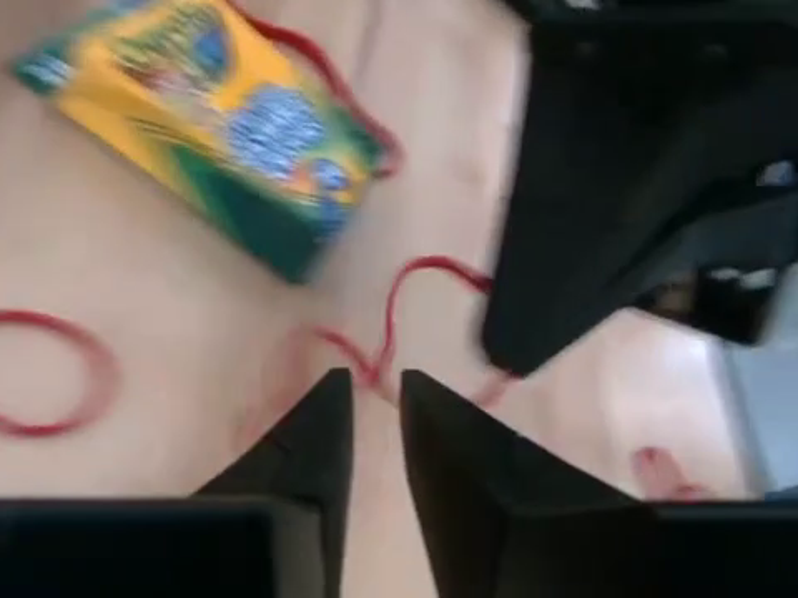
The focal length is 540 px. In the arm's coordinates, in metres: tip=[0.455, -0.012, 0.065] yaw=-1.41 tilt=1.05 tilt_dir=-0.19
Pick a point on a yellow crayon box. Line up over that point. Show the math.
Yellow crayon box: pixel (165, 75)
Spot straight below the gripper: (250, 480)
Error right in the picture ≈ -0.055 m
Error up in the picture ≈ 0.111 m
Picture right, in the arm's axes = (cos(yaw), sin(yaw)) = (cos(-1.41), sin(-1.41)) = (0.160, -0.987)
Picture up, in the arm's axes = (-sin(yaw), cos(yaw)) = (0.987, 0.160)
Move = error right · picture right + error up · picture up = -0.055 · (0.160, -0.987) + 0.111 · (0.987, 0.160) = (0.101, 0.072) m
Goal = tip + move = (0.455, -0.012) + (0.101, 0.072) = (0.556, 0.060) m
Length of the move = √(0.101² + 0.072²) = 0.124 m
Lined up before moving (within 0.02 m)? 0.124 ≥ 0.02, so no
